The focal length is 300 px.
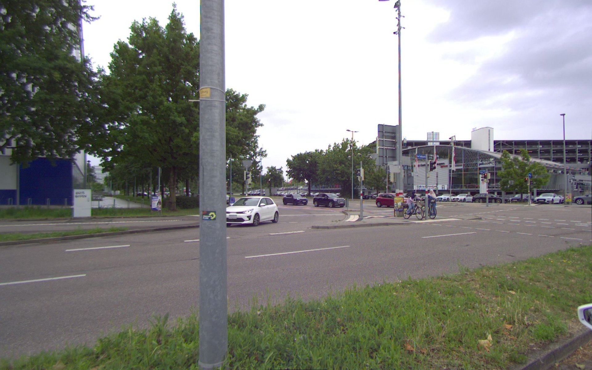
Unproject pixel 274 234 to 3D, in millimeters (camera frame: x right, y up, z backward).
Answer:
(-811, -1550, -10286)

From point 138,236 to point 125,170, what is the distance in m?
68.9

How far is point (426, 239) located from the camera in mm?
9039

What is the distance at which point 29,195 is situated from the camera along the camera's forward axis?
98.3 feet

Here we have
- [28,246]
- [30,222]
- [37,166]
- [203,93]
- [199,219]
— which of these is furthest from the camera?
[37,166]

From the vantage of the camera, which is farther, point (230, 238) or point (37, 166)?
point (37, 166)

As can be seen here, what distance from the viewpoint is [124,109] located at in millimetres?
20279

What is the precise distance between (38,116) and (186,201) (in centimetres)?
1487

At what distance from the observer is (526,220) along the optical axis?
51.0ft

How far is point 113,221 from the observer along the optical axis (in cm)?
1390

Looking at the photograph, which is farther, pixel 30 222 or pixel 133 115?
pixel 133 115

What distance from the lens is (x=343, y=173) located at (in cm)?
6492

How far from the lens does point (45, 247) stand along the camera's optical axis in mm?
8125

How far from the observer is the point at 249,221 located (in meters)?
16.1

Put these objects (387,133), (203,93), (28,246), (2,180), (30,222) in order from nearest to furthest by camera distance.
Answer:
(203,93) < (28,246) < (30,222) < (387,133) < (2,180)

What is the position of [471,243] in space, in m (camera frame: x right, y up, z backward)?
(4.92, -1.52, -8.60)

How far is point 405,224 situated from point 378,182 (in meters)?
44.0

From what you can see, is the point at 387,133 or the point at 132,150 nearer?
the point at 387,133

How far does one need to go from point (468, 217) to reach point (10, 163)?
3332cm

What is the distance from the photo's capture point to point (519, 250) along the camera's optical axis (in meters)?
7.41

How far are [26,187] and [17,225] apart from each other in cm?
2369

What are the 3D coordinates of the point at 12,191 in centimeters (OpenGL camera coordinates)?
(-2758, -34, -2927)

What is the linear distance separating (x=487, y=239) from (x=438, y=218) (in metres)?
7.32
